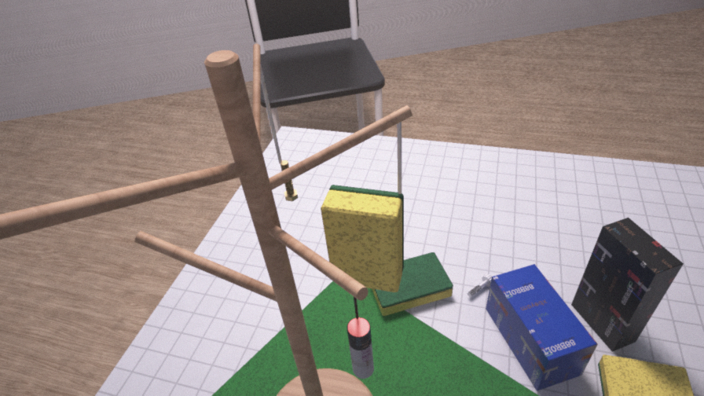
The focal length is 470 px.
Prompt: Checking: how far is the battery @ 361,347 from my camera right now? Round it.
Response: 0.28 m

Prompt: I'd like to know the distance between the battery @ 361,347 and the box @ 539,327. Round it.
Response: 0.38 m

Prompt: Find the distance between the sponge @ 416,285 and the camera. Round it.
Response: 0.70 m

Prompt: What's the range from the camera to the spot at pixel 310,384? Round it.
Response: 0.49 m

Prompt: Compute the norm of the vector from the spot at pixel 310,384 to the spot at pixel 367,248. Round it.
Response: 0.19 m

